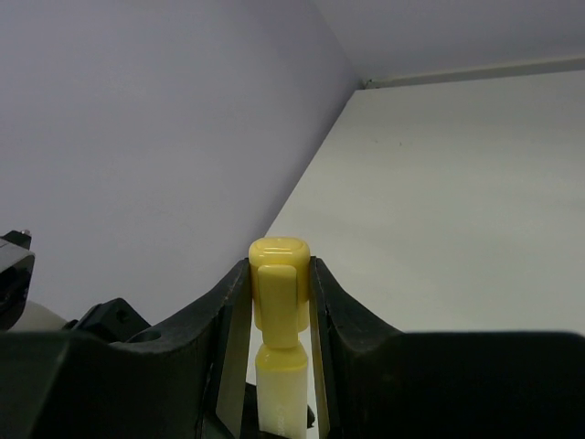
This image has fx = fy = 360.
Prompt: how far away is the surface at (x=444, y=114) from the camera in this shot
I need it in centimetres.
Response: 57.1 centimetres.

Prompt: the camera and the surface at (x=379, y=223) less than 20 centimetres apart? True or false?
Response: False.

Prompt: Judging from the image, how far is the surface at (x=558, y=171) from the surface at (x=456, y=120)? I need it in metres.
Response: 0.176 metres.

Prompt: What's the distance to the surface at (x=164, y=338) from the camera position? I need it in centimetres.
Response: 7.2 centimetres.

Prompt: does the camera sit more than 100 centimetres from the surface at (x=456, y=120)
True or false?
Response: False.

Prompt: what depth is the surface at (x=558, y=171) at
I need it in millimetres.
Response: 416 millimetres.

